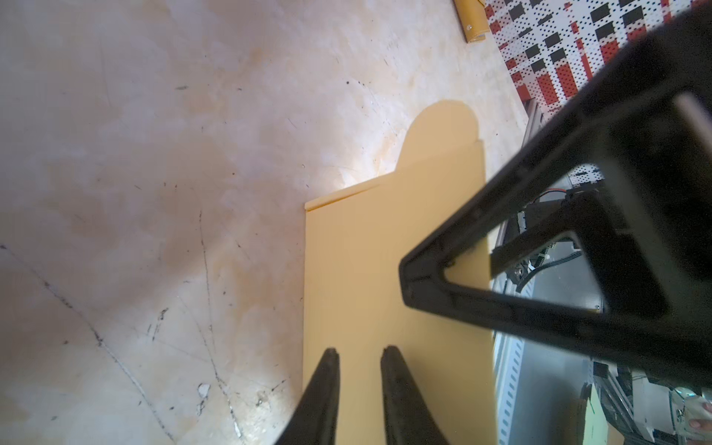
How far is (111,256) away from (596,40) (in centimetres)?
72.2

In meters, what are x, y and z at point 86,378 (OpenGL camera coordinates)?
(-0.131, -0.070, -0.119)

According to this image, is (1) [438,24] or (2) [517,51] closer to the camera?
(1) [438,24]

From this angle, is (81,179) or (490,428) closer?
(490,428)

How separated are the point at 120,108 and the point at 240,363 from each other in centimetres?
15.3

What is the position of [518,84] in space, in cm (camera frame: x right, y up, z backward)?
(35.2, 28.4, -56.3)

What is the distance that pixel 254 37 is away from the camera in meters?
0.186

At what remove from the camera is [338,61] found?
0.763ft

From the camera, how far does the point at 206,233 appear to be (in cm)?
15.5

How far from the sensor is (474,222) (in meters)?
0.073

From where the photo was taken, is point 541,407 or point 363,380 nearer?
point 363,380

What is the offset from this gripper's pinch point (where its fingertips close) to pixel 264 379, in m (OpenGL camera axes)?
(-0.063, -0.048, -0.072)

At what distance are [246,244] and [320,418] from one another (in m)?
0.128

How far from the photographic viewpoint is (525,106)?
56.9 cm

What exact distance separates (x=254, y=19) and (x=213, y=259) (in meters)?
0.168

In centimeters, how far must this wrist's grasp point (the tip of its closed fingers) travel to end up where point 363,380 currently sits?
2.6

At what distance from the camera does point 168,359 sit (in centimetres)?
13.7

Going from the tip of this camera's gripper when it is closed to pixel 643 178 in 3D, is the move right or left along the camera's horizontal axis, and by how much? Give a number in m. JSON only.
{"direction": "right", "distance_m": 0.059}

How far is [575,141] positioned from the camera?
0.059 metres

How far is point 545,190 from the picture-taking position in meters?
0.068

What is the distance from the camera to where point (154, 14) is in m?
0.151

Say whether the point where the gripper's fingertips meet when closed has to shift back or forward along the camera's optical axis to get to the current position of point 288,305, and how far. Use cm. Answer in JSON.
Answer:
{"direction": "forward", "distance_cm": 8.6}

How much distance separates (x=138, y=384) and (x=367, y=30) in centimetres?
31.8

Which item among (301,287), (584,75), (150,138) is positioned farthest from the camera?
(584,75)

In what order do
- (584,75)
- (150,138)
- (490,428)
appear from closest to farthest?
(490,428), (150,138), (584,75)

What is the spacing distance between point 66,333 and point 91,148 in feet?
0.277

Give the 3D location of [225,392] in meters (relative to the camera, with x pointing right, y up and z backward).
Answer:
(-0.083, -0.098, -0.152)
